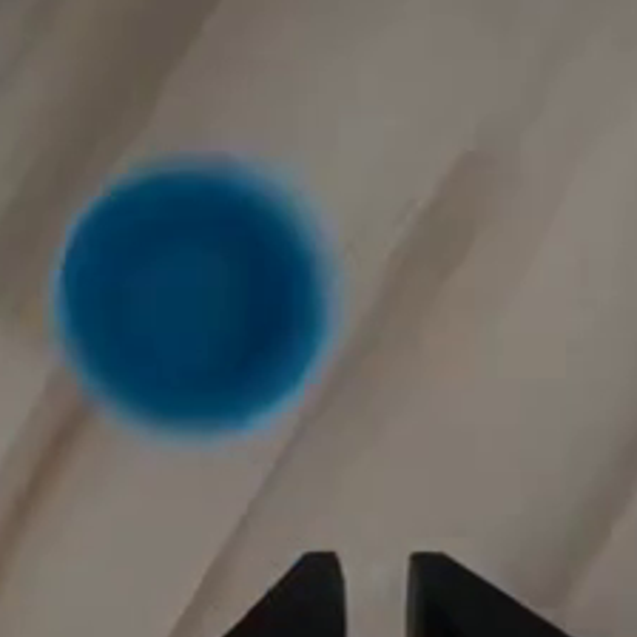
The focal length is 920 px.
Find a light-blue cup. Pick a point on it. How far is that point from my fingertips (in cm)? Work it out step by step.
Where the fingertips would meet: pixel (385, 607), depth ≈ 11.0 cm
Light-blue cup: pixel (231, 237), depth ≈ 28.8 cm
Ahead = object depth - fingertip depth = 28.8 - 11.0 = 17.8 cm
Right of the fingertips ≈ -3.1 cm
Down from the fingertips ≈ -8.4 cm
Total distance = √(ahead² + right² + down²) = √(17.8² + (-3.1)² + (-8.4)²) = 19.9 cm
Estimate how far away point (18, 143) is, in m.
0.341
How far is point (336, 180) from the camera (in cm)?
35.8
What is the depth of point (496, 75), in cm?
36.0
